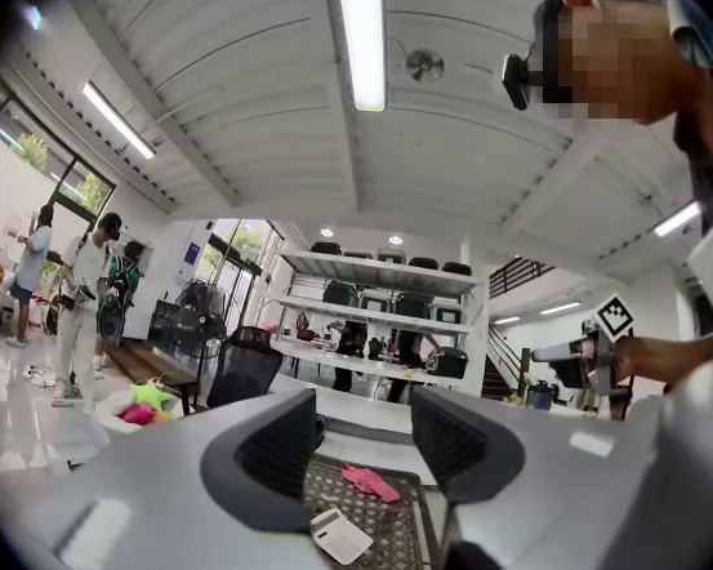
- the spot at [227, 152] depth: 1.83 m.
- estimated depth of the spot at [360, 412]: 1.40 m.
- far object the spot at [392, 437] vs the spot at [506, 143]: The spot at [392, 437].
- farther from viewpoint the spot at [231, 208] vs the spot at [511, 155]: The spot at [231, 208].
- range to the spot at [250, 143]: 1.71 m.
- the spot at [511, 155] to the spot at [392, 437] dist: 2.91 m.
